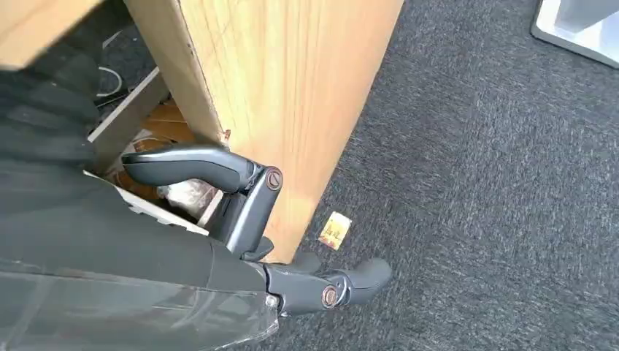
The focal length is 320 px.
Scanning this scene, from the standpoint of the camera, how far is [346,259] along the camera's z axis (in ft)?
2.581

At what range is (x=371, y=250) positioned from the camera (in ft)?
2.632
